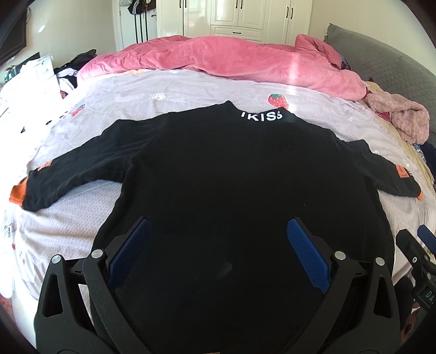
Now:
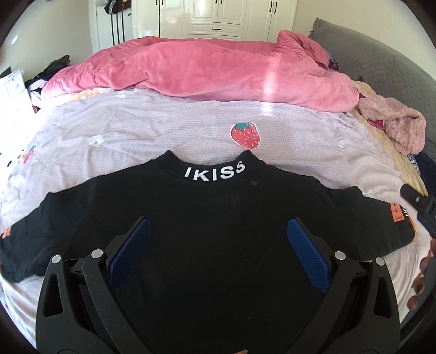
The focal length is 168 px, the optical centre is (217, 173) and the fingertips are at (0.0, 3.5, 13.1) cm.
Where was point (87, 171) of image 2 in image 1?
[154, 112]
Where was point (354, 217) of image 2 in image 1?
[364, 159]
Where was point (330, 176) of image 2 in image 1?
[342, 132]
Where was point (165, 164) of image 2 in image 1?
[226, 108]
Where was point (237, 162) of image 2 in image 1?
[277, 111]
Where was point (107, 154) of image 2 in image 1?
[172, 103]
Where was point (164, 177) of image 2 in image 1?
[225, 115]
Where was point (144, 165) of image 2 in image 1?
[210, 107]
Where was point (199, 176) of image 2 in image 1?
[252, 117]
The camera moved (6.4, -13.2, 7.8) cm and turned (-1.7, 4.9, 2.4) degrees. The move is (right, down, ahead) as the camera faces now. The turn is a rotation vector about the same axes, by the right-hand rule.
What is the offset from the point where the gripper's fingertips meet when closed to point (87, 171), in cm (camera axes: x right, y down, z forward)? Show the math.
Same point in image 1: (154, 112)
Lens distortion: too large to triangulate
Depth ≈ 23.7 cm
Right of the camera ≈ -23.8 cm
Down from the camera ≈ -0.4 cm
Offset = (right, down, depth) - fingertips = (-23.8, -0.4, 23.7) - (0.0, 3.5, 13.1) = (-23.8, -3.9, 10.6) cm
Would the fingertips close on that exact spot? no
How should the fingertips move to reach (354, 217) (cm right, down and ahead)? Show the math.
Same point in image 1: (364, 159)
Lens distortion: too large to triangulate
Depth ≈ 21.5 cm
Right of the camera ≈ 23.9 cm
Down from the camera ≈ 7.8 cm
Offset = (right, down, depth) - fingertips = (23.9, 7.8, 21.5) - (0.0, 3.5, 13.1) = (23.9, 4.3, 8.4) cm
Would the fingertips close on that exact spot? no
